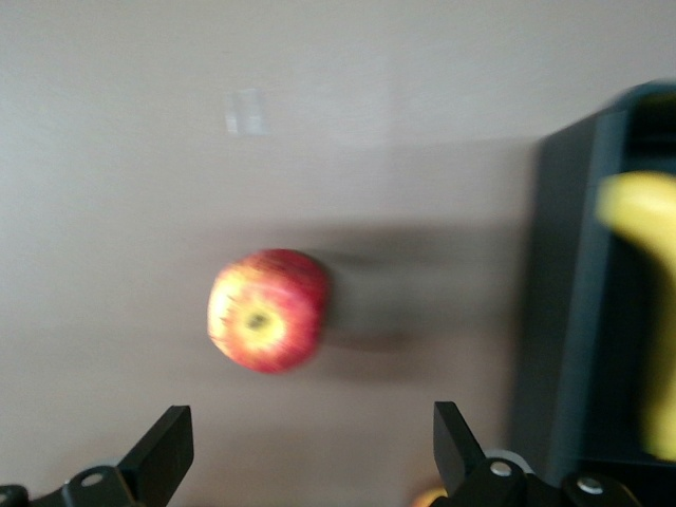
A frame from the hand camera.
The apple @ (268, 298) lies to the gripper's left.
Along the gripper's pointing direction, the apple @ (268, 298) lies ahead of the fingertips by 6.1cm.
In the wrist view, the vertical jog that puts the tool tip in line with the apple @ (268, 298) is 3.5cm up.
